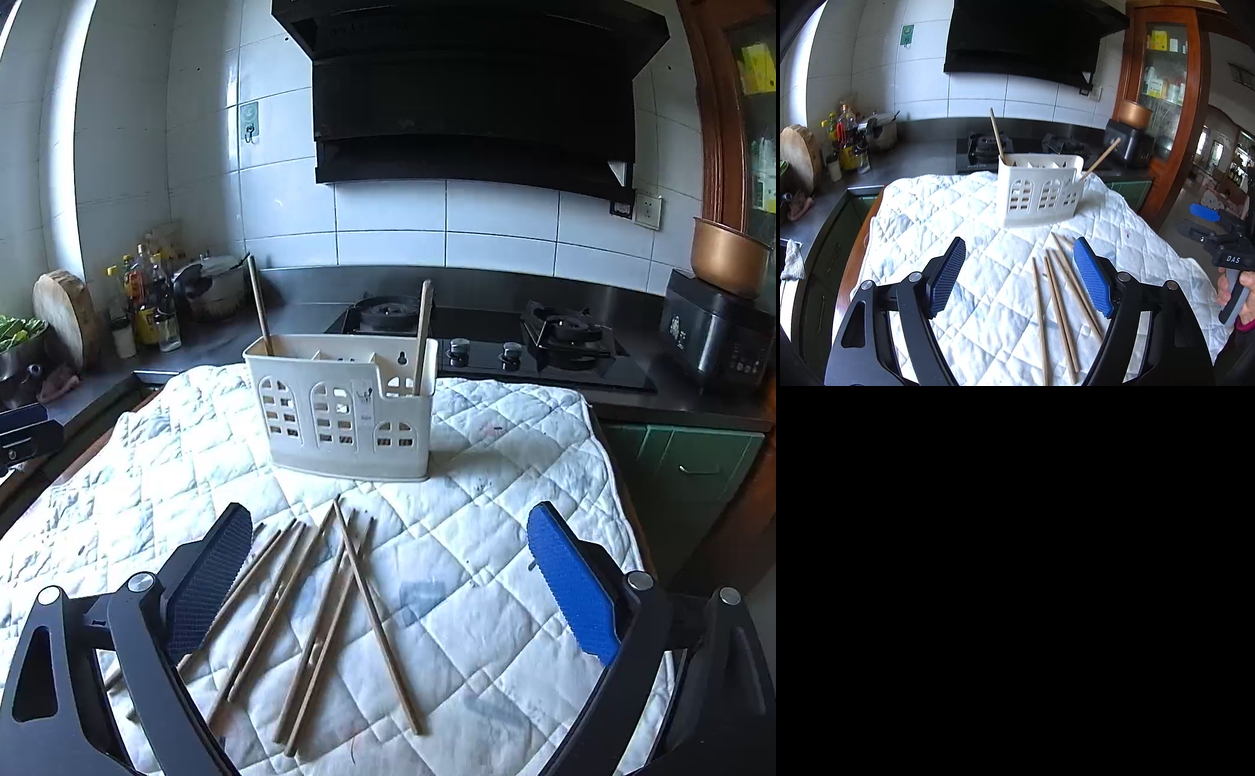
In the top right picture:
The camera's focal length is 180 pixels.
Q1. In this picture, how far from the camera is point x=898, y=171? Give it in mm. Tell me briefly.
A1. It's roughly 584 mm from the lens.

Q2. What's the distance to point x=1111, y=162 from the camera position? Give it in mm. Tell me briefly.
A2. Approximately 941 mm.

Q3. is point x=1154, y=97 more distant from the lens than the white quilted cloth at x=928, y=214
A3. yep

Q4. Checking: how far is point x=899, y=117 from my camera right now? Give it in mm. Tell me briefly.
A4. Approximately 818 mm.

